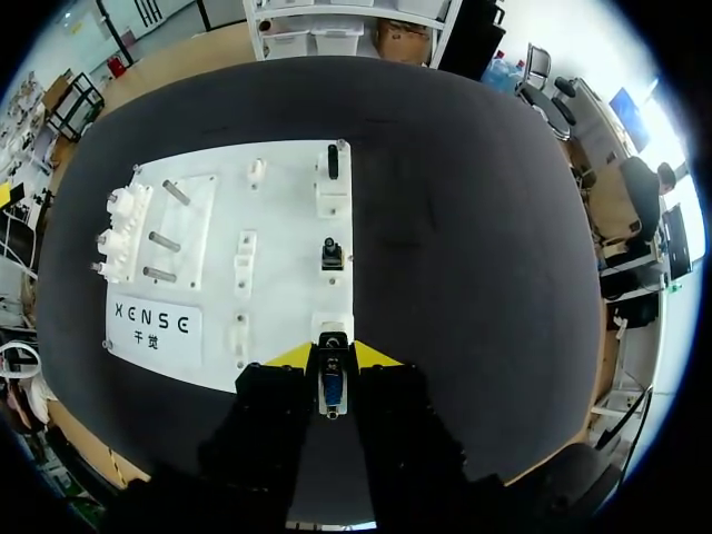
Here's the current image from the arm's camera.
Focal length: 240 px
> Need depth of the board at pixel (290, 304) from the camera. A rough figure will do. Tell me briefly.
The distance between the lens and the board at pixel (290, 304) is 8 in.
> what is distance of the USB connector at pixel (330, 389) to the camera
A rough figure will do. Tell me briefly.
Measured from the camera, the USB connector at pixel (330, 389) is 4 in away.
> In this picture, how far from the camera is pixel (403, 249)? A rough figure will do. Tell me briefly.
Along the camera's viewing axis, pixel (403, 249) is 8 in out.
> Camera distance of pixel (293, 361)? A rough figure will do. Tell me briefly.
From the viewpoint of this photo, pixel (293, 361) is 3 in away.
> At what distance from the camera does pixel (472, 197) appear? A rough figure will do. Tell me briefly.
Pixel (472, 197) has a depth from the camera of 9 in.
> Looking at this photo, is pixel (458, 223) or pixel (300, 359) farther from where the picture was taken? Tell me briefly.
Between pixel (458, 223) and pixel (300, 359), the object deeper in the scene is pixel (458, 223).
